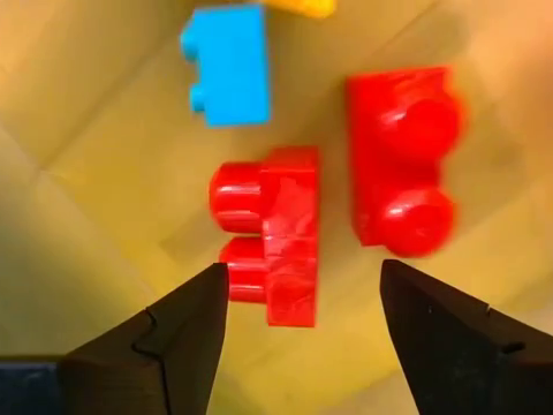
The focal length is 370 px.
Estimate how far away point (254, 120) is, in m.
0.113
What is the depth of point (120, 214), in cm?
16.2
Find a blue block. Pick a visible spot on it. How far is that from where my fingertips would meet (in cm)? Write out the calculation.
Where the fingertips would meet: pixel (306, 276), depth ≈ 11.0 cm
Blue block: pixel (230, 66), depth ≈ 10.7 cm
Ahead = object depth - fingertip depth = 10.7 - 11.0 = -0.3 cm
Right of the fingertips ≈ -2.2 cm
Down from the fingertips ≈ -6.1 cm
Straight-line distance = √(ahead² + right² + down²) = √((-0.3)² + (-2.2)² + (-6.1)²) = 6.5 cm
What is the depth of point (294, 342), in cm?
18.9
